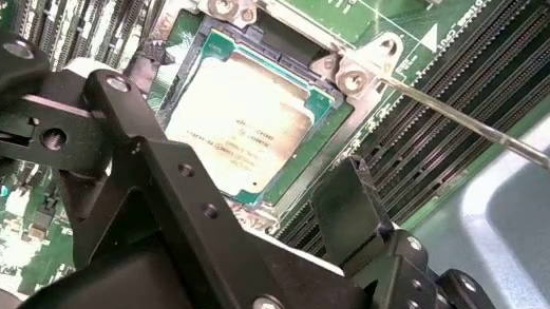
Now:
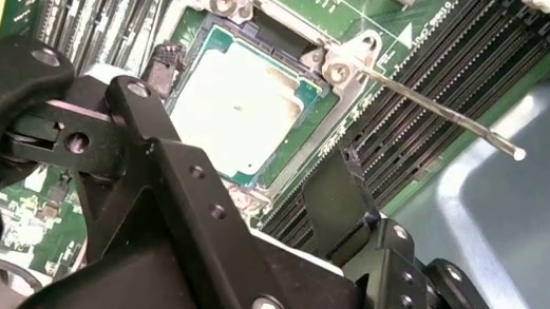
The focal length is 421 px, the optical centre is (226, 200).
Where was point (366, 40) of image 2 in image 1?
[385, 44]
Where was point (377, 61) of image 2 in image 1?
[396, 67]
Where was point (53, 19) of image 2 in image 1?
[30, 26]
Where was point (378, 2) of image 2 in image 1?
[399, 1]
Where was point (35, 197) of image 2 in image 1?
[20, 219]
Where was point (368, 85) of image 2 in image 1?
[387, 94]
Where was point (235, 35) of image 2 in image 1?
[237, 40]
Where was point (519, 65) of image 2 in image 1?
out of view
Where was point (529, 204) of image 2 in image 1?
out of view
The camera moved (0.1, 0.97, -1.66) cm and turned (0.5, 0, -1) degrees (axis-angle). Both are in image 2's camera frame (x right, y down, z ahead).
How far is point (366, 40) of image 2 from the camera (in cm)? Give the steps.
Same point in image 1: (385, 44)
Lens distortion: small
With the camera's turn undone = (385, 44) rotated by (-0.5, 0, 1) degrees = (387, 51)
Shift in x = 387 − 366 = 21 px
Pixels from centre = 387 − 226 = 161 px
Depth = (focal length × move right − pixels from centre × move ahead) / shift = (421 × 0.1 − 161 × (-1.66)) / 21 = (42.1 − (-267.26)) / 21 = 309.36 / 21 = 14.7 cm
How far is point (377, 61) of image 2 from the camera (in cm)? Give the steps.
Same point in image 1: (396, 67)
Lens distortion: small
With the camera's turn undone = (396, 67) rotated by (-0.5, 0, 1) degrees = (398, 74)
Shift in x = 398 − 377 = 21 px
Pixels from centre = 398 − 226 = 172 px
Depth = (focal length × move right − pixels from centre × move ahead) / shift = (421 × 0.1 − 172 × (-1.66)) / 21 = (42.1 − (-285.52)) / 21 = 327.62 / 21 = 15.6 cm
